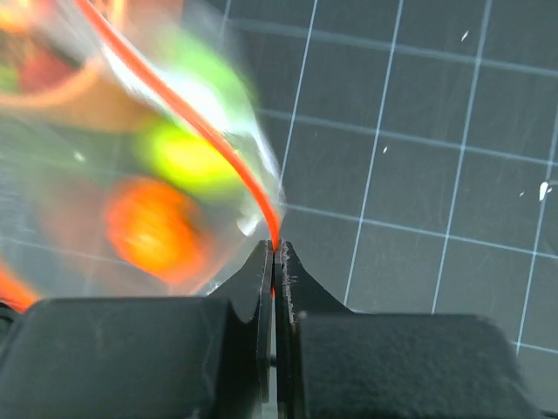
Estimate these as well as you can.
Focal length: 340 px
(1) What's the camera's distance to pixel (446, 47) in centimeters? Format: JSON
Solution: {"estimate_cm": 41.6}
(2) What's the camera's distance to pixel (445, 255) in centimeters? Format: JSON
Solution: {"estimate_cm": 40.7}
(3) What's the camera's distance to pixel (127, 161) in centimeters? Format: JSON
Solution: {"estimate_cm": 43.6}
